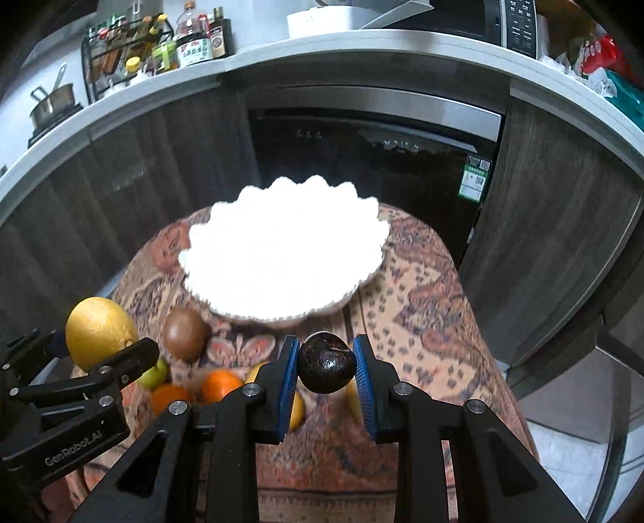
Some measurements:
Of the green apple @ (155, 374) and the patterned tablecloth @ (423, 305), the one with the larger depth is the patterned tablecloth.
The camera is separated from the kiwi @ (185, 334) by 24.4 cm.
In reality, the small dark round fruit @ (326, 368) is 2.8 cm wide.
